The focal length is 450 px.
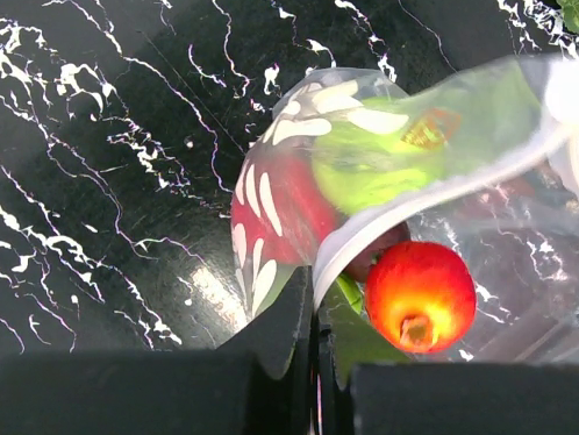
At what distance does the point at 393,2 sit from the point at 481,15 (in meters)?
0.071

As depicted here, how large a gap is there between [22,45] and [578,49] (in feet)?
1.421

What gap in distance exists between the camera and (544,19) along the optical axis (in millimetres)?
347

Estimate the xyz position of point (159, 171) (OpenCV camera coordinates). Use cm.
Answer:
(-10.1, -3.6, 36.2)

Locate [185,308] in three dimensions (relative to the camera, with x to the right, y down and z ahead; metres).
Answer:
(-0.084, 0.074, 0.374)

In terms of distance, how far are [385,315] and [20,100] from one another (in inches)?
13.63

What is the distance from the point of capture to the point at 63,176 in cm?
36.3

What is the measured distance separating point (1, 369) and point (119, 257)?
354mm

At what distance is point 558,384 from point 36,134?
39.8 centimetres

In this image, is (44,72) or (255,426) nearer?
(255,426)

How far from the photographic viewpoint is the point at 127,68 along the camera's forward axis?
35.4cm

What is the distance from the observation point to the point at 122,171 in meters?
0.362

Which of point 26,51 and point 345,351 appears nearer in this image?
point 345,351

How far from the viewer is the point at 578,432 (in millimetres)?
30

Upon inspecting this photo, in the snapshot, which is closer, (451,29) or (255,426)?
(255,426)

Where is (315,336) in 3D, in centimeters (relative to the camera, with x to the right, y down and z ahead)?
(0.6, 2.5, 9.6)

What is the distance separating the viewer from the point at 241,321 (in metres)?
0.376

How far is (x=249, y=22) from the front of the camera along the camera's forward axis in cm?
34.9

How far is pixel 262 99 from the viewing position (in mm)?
356

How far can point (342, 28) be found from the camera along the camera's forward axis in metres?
0.349

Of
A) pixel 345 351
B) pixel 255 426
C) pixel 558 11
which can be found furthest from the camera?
pixel 558 11

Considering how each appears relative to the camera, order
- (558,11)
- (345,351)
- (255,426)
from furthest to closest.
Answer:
(558,11) → (345,351) → (255,426)

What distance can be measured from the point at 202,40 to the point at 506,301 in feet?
1.062
